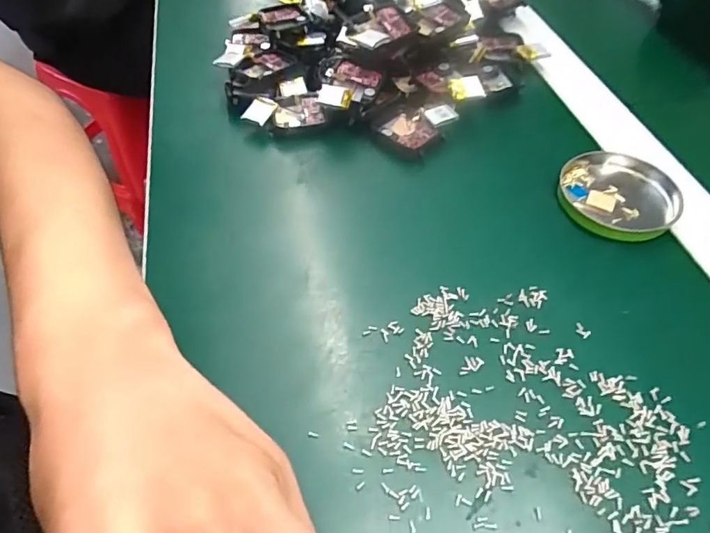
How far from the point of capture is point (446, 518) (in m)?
0.210

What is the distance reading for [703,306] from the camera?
0.894 ft

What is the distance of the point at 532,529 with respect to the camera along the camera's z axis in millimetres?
207

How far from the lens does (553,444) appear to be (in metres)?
0.226

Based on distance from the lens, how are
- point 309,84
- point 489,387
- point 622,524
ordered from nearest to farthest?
point 622,524, point 489,387, point 309,84

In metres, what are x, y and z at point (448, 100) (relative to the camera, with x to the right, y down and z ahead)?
(0.063, -0.113, 0.349)

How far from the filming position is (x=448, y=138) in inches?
13.61

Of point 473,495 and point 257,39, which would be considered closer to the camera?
point 473,495

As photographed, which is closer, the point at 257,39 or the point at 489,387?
the point at 489,387

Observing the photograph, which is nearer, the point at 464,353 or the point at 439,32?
the point at 464,353

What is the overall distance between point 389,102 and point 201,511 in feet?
0.957

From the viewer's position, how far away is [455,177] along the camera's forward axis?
1.087ft

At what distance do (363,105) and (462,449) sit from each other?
0.222m

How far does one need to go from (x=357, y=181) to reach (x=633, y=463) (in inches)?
8.26

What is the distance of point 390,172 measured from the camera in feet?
1.098

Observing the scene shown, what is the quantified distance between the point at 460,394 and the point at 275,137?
0.708ft

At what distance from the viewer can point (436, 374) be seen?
24.5cm

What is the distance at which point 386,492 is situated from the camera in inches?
8.45

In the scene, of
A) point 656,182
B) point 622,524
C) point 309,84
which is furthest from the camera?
point 309,84

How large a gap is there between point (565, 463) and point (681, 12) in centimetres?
125.8

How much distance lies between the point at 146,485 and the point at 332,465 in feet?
0.317

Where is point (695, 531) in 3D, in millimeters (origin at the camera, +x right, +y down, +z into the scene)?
(129, 101, 207)

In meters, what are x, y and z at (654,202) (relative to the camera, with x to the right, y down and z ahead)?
(0.178, -0.039, 0.315)
